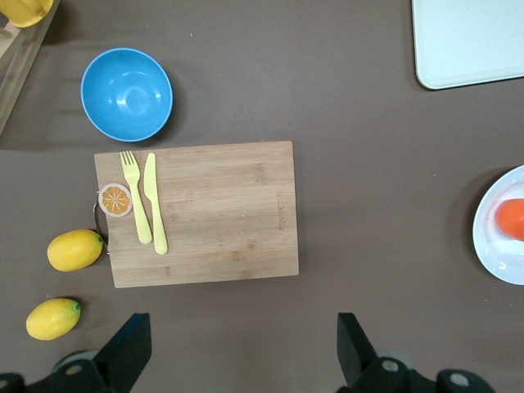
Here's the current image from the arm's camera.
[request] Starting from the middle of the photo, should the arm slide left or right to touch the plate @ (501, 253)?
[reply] Right.
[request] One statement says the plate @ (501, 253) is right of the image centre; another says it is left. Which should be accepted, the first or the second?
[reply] The first.
